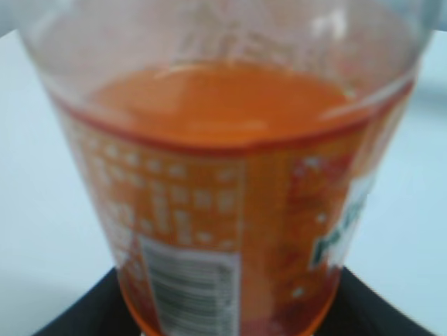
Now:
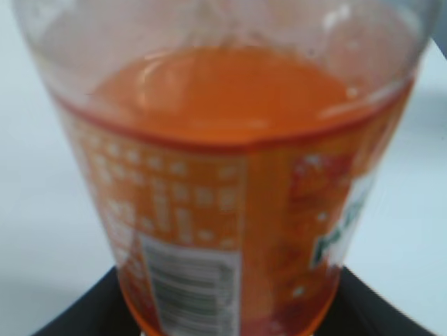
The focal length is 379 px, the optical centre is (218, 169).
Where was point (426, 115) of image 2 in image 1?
out of view
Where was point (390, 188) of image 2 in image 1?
out of view
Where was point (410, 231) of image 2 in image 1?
out of view
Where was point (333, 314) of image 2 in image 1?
on the gripper
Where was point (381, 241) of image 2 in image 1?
out of view
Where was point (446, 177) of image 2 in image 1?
out of view
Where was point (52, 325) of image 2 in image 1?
on the gripper
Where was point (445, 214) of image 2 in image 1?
out of view
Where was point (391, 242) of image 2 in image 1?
out of view
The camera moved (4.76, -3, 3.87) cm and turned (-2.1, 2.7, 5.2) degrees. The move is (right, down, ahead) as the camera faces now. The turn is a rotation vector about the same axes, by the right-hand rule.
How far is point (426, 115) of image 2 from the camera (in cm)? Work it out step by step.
In image 1: out of view, so can't triangulate
Depth ≈ 29.8 cm
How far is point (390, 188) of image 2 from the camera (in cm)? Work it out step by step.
In image 1: out of view, so can't triangulate
Depth ≈ 24.4 cm
